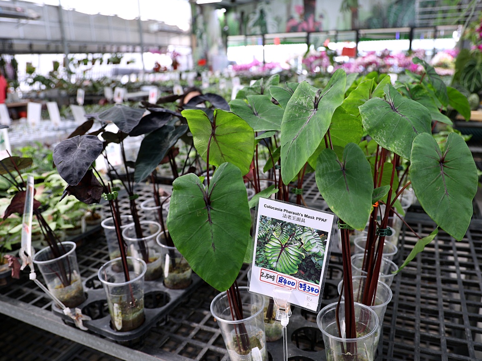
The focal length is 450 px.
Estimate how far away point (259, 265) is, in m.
0.606
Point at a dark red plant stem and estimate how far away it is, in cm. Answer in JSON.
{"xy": [348, 286], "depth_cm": 62.2}
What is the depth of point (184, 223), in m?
0.542
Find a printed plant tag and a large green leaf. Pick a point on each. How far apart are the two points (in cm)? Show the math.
Printed plant tag: pixel (290, 251), depth ≈ 58.5 cm
Large green leaf: pixel (211, 224), depth ≈ 54.3 cm
Difference in the image plane ≈ 10.9 cm
Depth difference = 58.5 - 54.3 = 4.2 cm
Straight-line distance = sqrt(difference in the image plane^2 + depth difference^2) = sqrt(10.9^2 + 4.2^2) = 11.7 cm
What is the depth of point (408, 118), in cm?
53.9
